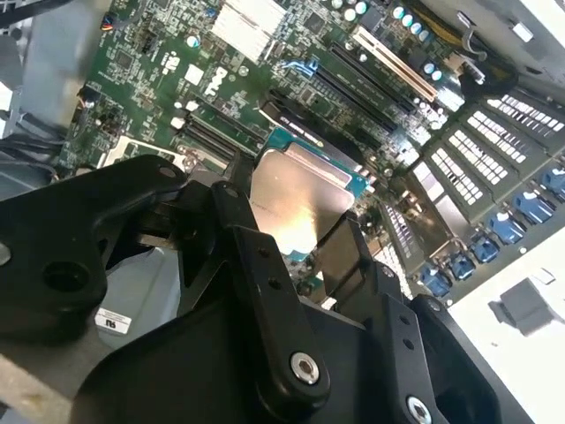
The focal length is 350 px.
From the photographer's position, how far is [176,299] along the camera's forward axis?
35.9 centimetres

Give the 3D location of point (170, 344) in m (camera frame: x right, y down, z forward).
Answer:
(-0.020, 0.024, 0.063)

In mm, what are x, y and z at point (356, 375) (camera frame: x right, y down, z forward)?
(16, 35, 74)

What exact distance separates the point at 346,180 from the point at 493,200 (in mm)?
152

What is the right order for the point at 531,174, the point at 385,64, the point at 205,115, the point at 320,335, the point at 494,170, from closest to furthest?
the point at 320,335, the point at 531,174, the point at 494,170, the point at 385,64, the point at 205,115

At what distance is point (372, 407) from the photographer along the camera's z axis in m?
0.069

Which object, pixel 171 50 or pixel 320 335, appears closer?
pixel 320 335

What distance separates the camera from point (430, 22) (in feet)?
0.849

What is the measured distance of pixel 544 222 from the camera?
0.213 meters

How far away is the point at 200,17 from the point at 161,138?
0.111 metres

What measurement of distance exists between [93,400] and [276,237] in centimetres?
10.5

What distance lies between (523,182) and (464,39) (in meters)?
0.102

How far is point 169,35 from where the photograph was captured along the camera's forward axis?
0.908 ft

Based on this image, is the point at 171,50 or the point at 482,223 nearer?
the point at 482,223

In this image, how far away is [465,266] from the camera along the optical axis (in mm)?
248

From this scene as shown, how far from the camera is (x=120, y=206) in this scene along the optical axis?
0.274ft

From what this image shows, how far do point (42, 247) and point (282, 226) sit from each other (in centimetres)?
9.5

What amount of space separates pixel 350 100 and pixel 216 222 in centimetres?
23.9

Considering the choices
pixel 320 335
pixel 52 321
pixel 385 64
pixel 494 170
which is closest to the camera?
pixel 52 321

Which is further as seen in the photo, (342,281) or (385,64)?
(385,64)

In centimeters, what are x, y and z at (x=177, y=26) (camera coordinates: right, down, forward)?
(-8.3, -14.5, 27.3)

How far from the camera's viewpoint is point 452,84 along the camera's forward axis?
0.950ft

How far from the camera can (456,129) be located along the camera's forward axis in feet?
0.996
